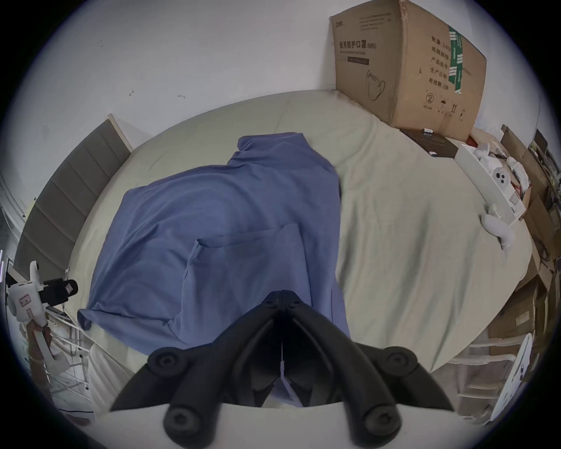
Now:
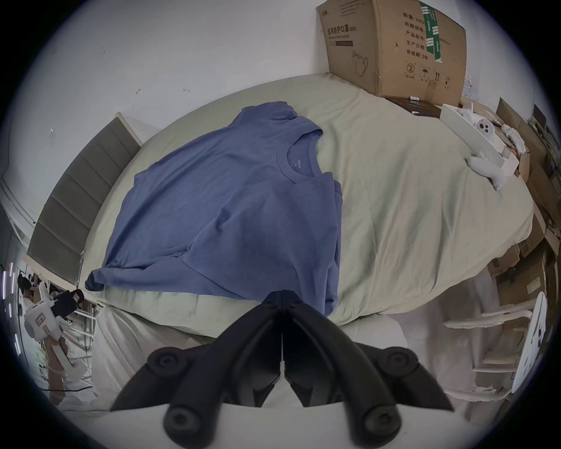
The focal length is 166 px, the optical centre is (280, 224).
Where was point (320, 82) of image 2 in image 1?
[328, 102]
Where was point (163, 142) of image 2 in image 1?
[152, 155]
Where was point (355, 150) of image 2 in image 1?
[375, 216]
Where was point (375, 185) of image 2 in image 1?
[394, 270]
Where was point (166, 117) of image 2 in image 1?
[159, 124]
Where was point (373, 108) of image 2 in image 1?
[390, 145]
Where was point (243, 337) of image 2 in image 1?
on the gripper
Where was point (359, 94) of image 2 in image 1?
[373, 123]
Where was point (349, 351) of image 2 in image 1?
on the gripper
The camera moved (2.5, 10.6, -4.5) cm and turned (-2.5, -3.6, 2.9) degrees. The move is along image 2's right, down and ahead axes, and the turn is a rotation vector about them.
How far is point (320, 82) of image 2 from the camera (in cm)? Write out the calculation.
In image 1: (328, 102)
Lens distortion: too large to triangulate
Estimated depth ≈ 57.3 cm
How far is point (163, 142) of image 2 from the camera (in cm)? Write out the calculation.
In image 1: (152, 155)
Lens distortion: too large to triangulate
Estimated depth ≈ 63.6 cm
